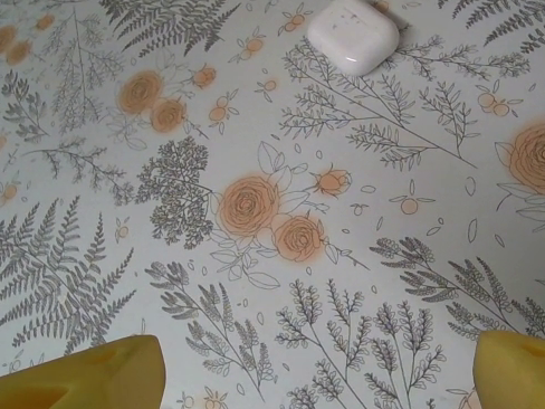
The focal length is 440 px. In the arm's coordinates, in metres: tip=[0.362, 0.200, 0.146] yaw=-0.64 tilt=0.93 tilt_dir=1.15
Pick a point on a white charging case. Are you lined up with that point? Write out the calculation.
White charging case: pixel (351, 34)
Going straight down, the gripper lands at: (395, 380)
Offset right in the image ≈ -0.006 m
Offset up in the image ≈ 0.197 m
Image right, in the arm's axes = (cos(yaw), sin(yaw)) = (cos(-0.64), sin(-0.64)) = (0.802, -0.597)
Image up, in the arm's axes = (-sin(yaw), cos(yaw)) = (0.597, 0.802)
Move = offset right × image right + offset up × image up = -0.006 × (0.802, -0.597) + 0.197 × (0.597, 0.802) = (0.113, 0.162) m
New position = tip + move = (0.362, 0.200) + (0.113, 0.162) = (0.475, 0.362) m
Distance to move = √(0.113² + 0.162²) = 0.198 m
Lined up (within 0.02 m)? 0.198 ≥ 0.02, so no
